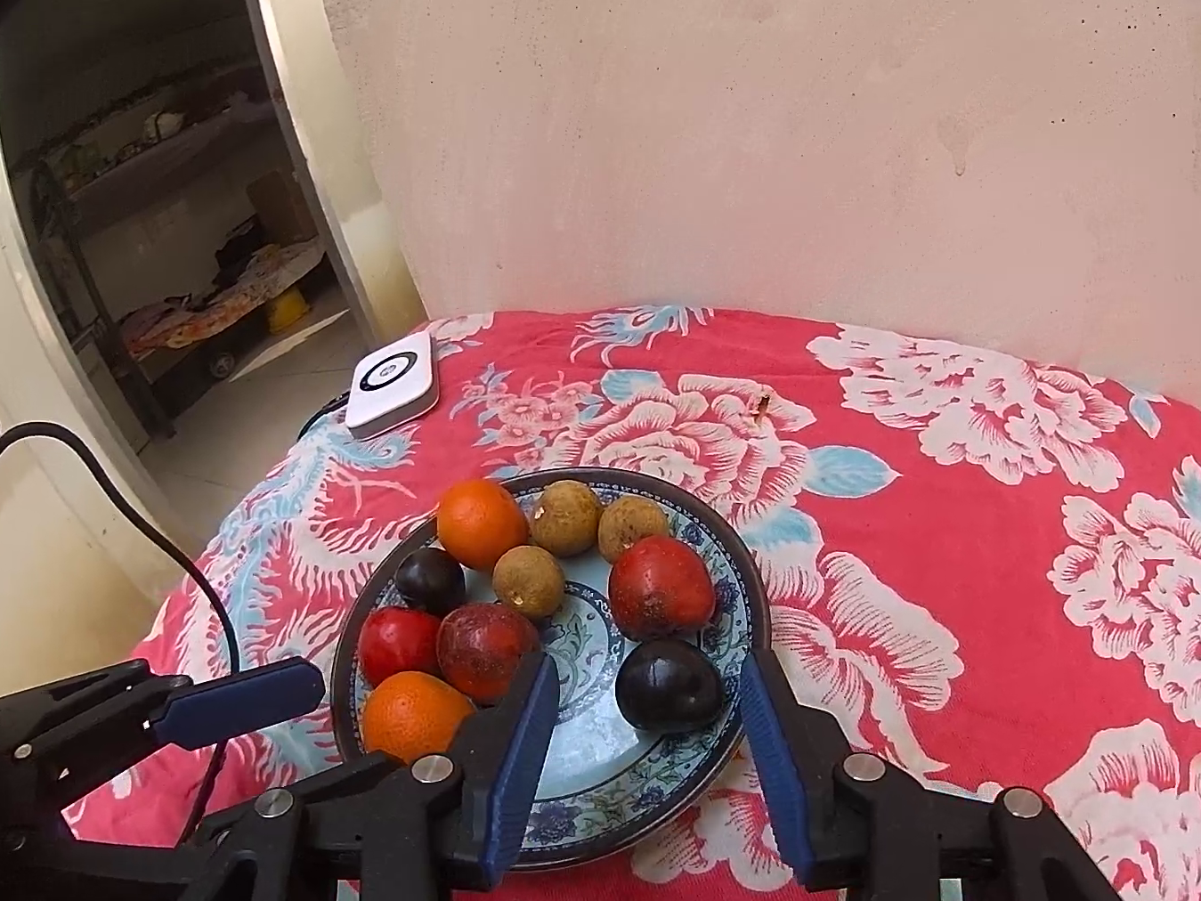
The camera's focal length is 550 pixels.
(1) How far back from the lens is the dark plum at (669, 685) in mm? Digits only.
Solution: 135
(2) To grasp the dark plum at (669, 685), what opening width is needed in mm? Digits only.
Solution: 28
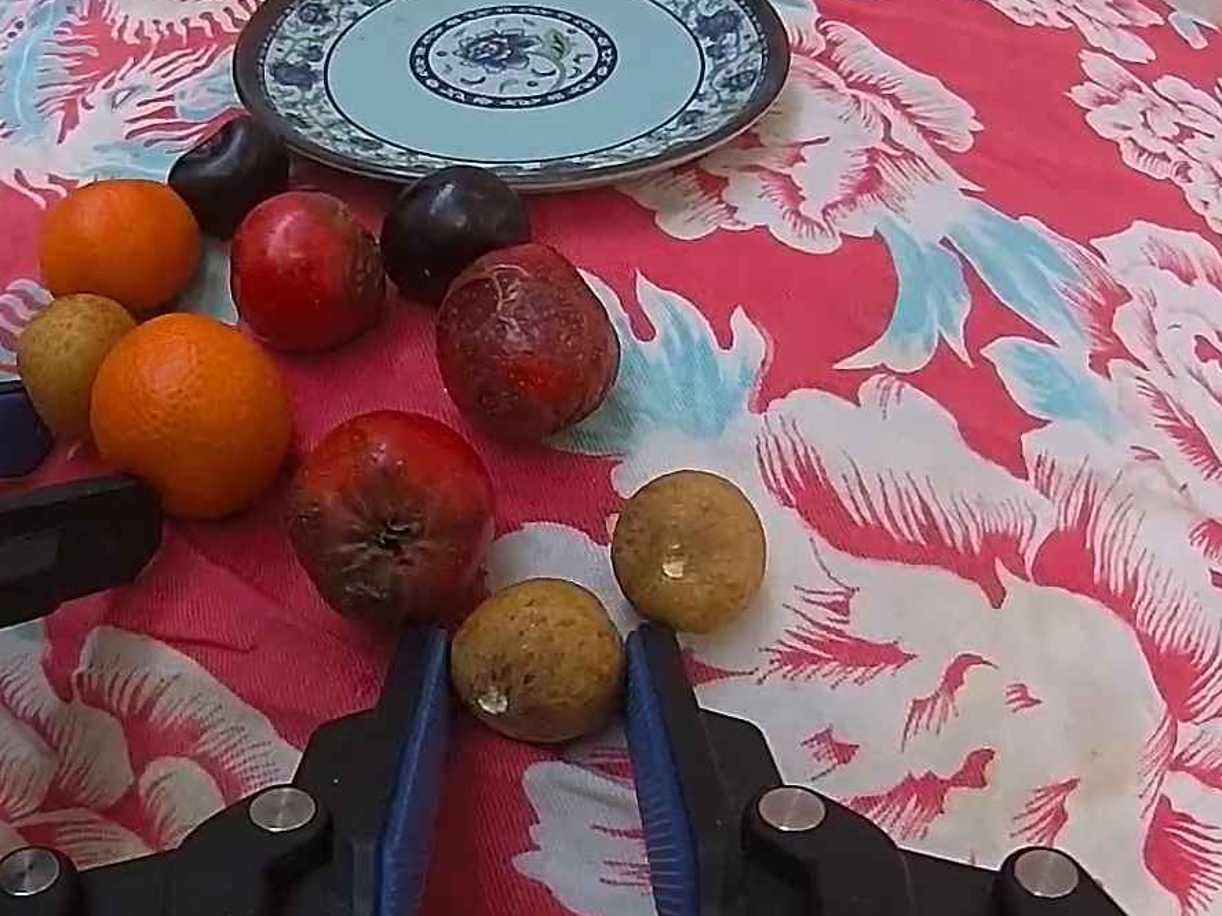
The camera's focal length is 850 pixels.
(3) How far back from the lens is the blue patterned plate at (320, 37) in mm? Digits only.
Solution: 222
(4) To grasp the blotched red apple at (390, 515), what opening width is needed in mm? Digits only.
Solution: 31
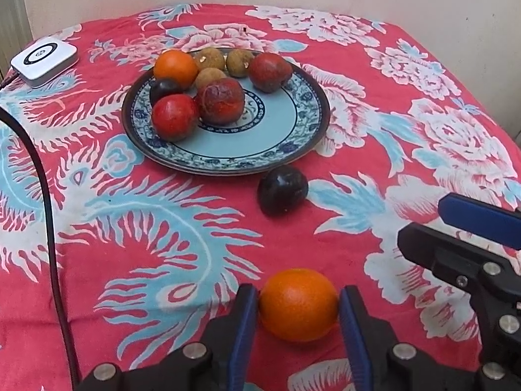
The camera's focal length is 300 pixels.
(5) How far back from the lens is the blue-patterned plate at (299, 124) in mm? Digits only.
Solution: 210
